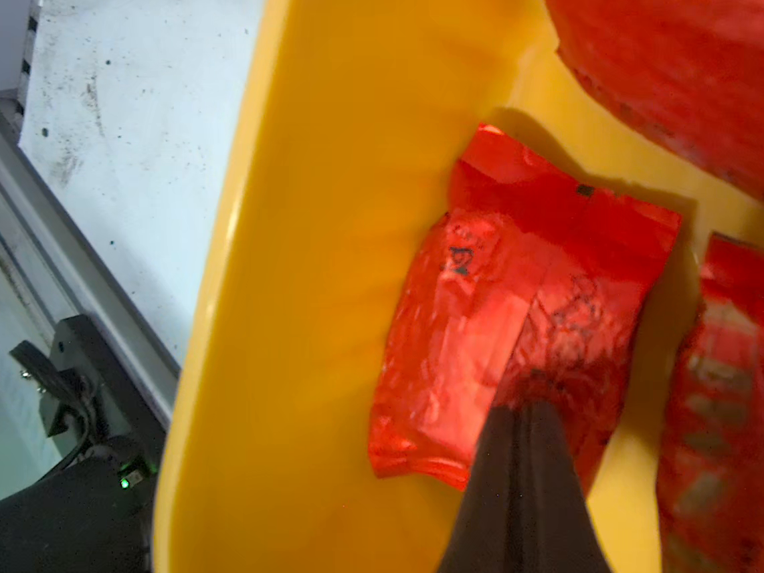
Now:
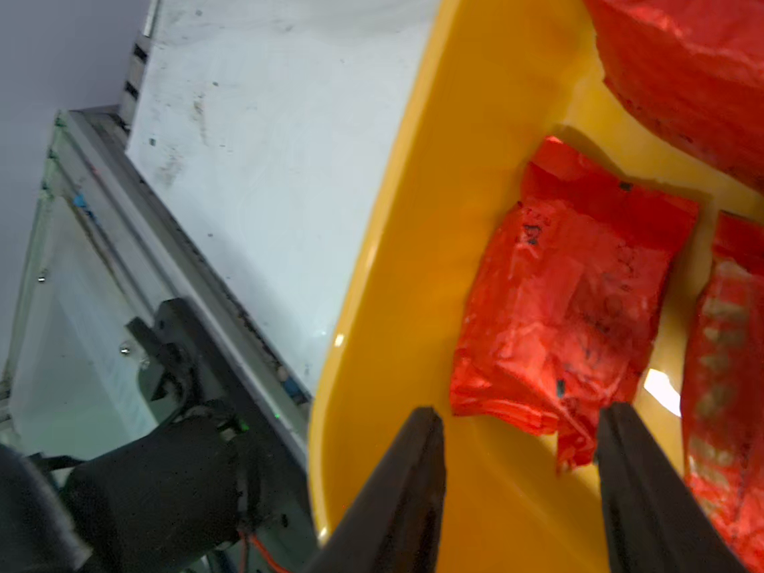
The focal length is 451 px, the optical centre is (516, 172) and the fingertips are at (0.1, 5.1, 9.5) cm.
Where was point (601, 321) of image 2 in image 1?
[554, 376]
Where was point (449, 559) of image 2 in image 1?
out of view
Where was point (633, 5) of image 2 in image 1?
out of view
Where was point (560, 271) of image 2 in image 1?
[498, 310]
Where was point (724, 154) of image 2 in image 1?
[718, 155]
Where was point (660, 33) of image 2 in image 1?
out of view
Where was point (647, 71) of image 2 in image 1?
[605, 29]
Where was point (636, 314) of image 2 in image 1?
[599, 368]
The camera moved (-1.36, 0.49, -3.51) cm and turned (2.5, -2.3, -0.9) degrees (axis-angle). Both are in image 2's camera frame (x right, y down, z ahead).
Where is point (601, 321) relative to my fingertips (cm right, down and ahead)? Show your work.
In image 1: (554, 376)
Lens distortion: small
Corrected for the turn = (554, 376) rotated by (-2.5, 2.3, 0.9) degrees = (570, 402)
Parallax in y = 402 − 321 = 81 px
Pixels from centre = 402 − 172 = 230 px
Depth = (focal length × move down − pixels from centre × move ahead) / parallax = (451 × 0.49 − 230 × (-3.51)) / 81 = (220.99 − (-807.3)) / 81 = 1028.29 / 81 = 12.7 cm
Right of the camera ≈ 2.4 cm
Down from the camera ≈ 3.9 cm
Offset = (right, down, depth) − fingertips = (2.4, 3.9, 12.7) − (0.1, 5.1, 9.5) = (2.3, -1.2, 3.2) cm
Between the fingers? no
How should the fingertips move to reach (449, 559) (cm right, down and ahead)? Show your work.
In image 1: out of view, so can't triangulate
Estimated depth ≈ 14.0 cm
Right of the camera ≈ -2.1 cm
Down from the camera ≈ 11.2 cm
Offset = (right, down, depth) − fingertips = (-2.1, 11.2, 14.0) − (0.1, 5.1, 9.5) = (-2.2, 6.1, 4.5) cm
Between the fingers? no
